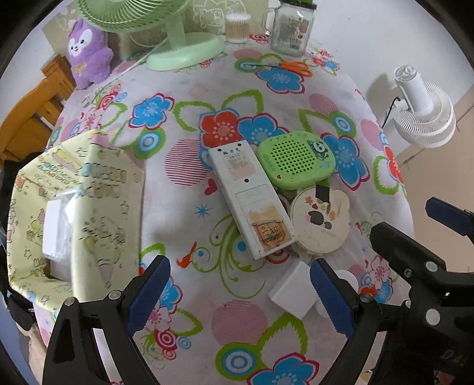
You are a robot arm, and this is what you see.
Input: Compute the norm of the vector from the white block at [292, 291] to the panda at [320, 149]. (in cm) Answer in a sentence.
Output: As the crow flies, the white block at [292, 291] to the panda at [320, 149] is 16.3 centimeters.
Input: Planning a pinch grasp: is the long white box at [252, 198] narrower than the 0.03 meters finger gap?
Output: No.
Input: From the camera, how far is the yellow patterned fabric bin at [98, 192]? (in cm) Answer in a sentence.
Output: The range from the camera to the yellow patterned fabric bin at [98, 192] is 11.0 centimeters.
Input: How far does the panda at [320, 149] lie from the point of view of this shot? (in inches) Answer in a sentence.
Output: Looking through the camera, the panda at [320, 149] is about 7.8 inches away.
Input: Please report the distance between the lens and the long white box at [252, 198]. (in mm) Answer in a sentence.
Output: The range from the camera to the long white box at [252, 198] is 165 millimeters.
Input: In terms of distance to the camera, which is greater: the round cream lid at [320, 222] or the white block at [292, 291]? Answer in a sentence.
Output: Between the round cream lid at [320, 222] and the white block at [292, 291], the greater distance from the camera belongs to the round cream lid.
